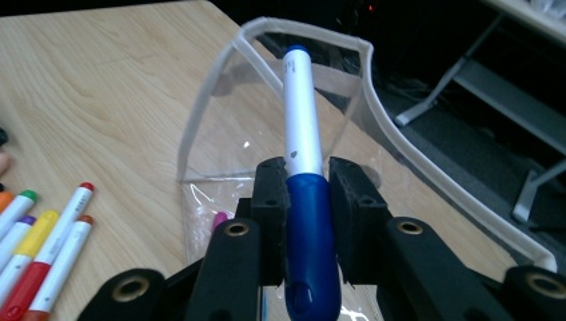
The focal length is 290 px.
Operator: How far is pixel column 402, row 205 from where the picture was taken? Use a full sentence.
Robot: In this image, the depth of pixel column 402, row 205 is roughly 43.7 cm.
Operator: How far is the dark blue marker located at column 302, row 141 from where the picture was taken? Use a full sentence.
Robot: In this image, the depth of the dark blue marker located at column 302, row 141 is roughly 11.3 cm.
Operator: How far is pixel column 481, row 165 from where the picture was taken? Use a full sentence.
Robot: In this image, the depth of pixel column 481, row 165 is roughly 164.5 cm.
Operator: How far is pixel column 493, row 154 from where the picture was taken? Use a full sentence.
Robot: In this image, the depth of pixel column 493, row 154 is roughly 175.1 cm.
